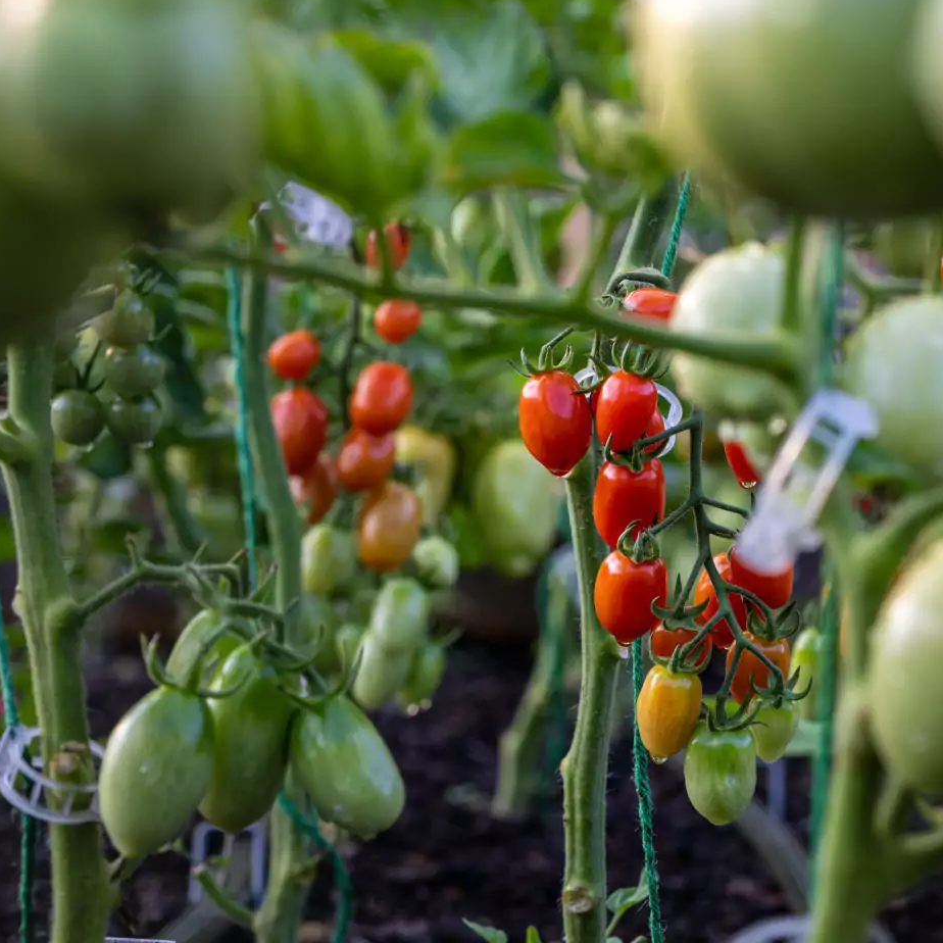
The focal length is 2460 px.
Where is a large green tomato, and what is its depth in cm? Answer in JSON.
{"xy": [808, 29], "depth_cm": 41.2}
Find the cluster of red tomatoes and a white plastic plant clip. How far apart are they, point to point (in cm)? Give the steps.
Cluster of red tomatoes: pixel (363, 433), depth ≈ 105.1 cm
White plastic plant clip: pixel (802, 481), depth ≈ 47.9 cm
Difference across the image ≈ 7.1 cm
Depth difference = 105.1 - 47.9 = 57.2 cm
Straight-line distance = sqrt(difference across the image^2 + depth difference^2) = sqrt(7.1^2 + 57.2^2) = 57.6 cm
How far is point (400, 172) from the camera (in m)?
0.459
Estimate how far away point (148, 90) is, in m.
0.409
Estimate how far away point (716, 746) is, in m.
0.781
